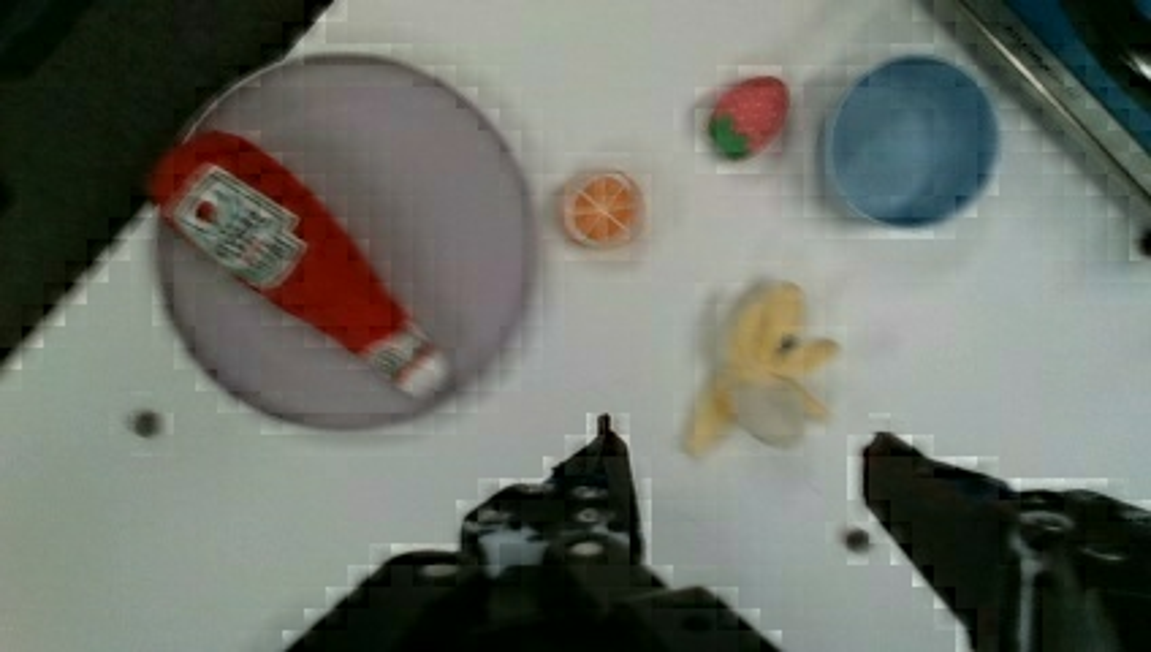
Width of the orange slice greater than 10 cm? Return a boolean.
Answer: False
how far is it the orange slice at <601, 196> to the strawberry at <750, 115>
Round it. Answer in a sentence.
Answer: The estimated distance from the strawberry at <750, 115> to the orange slice at <601, 196> is 11 cm.
What's the z-distance of the strawberry from the camera? Round it. Answer in a sentence.
Answer: The strawberry appears at a camera distance of 56 cm.
